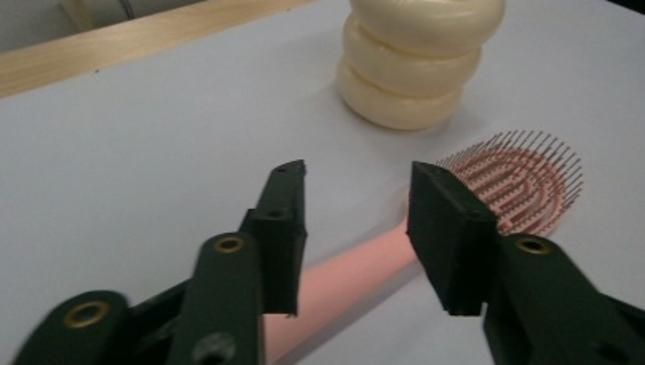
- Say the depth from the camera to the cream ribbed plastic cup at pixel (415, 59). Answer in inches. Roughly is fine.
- About 9in.
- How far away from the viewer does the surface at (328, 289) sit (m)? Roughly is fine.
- About 0.17m.
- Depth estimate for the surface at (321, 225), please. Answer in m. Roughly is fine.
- About 0.21m.
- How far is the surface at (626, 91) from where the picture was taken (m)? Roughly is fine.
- About 0.33m.
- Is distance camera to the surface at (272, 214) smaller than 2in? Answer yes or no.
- No.
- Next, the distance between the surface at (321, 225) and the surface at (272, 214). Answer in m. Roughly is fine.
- About 0.14m.
